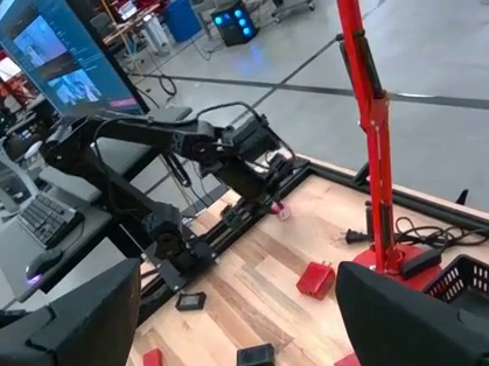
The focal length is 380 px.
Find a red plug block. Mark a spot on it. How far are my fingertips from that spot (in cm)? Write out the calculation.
Where the fingertips would meet: at (242, 276), depth ≈ 10.9 cm
Red plug block: at (319, 275), depth ≈ 65.9 cm
Ahead = object depth - fingertip depth = 65.9 - 10.9 = 55.0 cm
Right of the fingertips ≈ 18.8 cm
Down from the fingertips ≈ 9.3 cm
Straight-line distance = √(ahead² + right² + down²) = √(55.0² + 18.8² + 9.3²) = 58.9 cm
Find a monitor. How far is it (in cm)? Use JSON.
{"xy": [42, 29], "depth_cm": 102.9}
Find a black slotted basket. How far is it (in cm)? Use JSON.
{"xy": [473, 286], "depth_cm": 53.2}
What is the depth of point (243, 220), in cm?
82.6
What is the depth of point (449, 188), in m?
1.77
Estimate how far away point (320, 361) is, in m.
0.57
